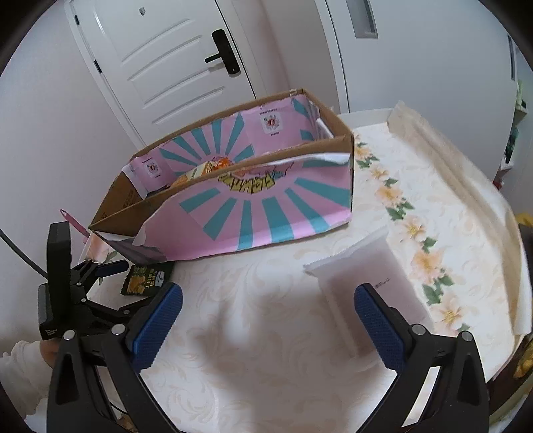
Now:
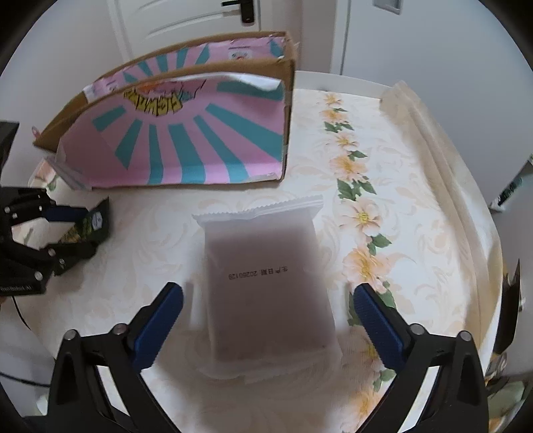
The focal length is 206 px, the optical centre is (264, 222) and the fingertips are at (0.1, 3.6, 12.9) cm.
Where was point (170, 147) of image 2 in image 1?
[262, 215]
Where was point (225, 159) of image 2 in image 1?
[309, 216]
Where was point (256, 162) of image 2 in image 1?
[331, 212]
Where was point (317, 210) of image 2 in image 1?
[386, 236]
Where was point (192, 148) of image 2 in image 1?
[282, 213]
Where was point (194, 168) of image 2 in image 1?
[282, 228]
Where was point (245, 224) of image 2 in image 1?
[348, 261]
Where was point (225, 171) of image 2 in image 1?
[309, 225]
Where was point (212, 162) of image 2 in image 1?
[298, 221]
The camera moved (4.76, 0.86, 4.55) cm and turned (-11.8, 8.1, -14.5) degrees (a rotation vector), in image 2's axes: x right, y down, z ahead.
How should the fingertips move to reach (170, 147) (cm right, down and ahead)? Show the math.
In image 1: (262, 215)
Lens distortion: too large to triangulate
Depth ≈ 13.9 cm
Right of the camera ≈ -7.2 cm
Down from the camera ≈ -5.8 cm
From the fingertips = (right, down, depth) − fingertips = (-7.2, -5.8, 13.9) − (0.1, 3.6, 12.9) = (-7.3, -9.4, 1.0) cm
Is that point where the fingertips would close? no
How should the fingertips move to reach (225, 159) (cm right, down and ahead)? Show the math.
In image 1: (309, 216)
Lens distortion: small
With the camera's turn undone = (309, 216) rotated by (11.8, -8.1, 14.5) degrees = (286, 182)
Parallax in x = 286 − 225 = 61 px
Pixels from centre = 286 − 264 = 22 px
Depth = (focal length × move right − pixels from centre × move ahead) / parallax = (206 × 4.76 − 22 × 4.55) / 61 = (980.56 − 100.1) / 61 = 880.46 / 61 = 14.4 cm
Right of the camera ≈ -2.8 cm
Down from the camera ≈ -4.6 cm
From the fingertips = (right, down, depth) − fingertips = (-2.8, -4.6, 14.4) − (0.1, 3.6, 12.9) = (-2.9, -8.2, 1.5) cm
Is that point where the fingertips would close? no
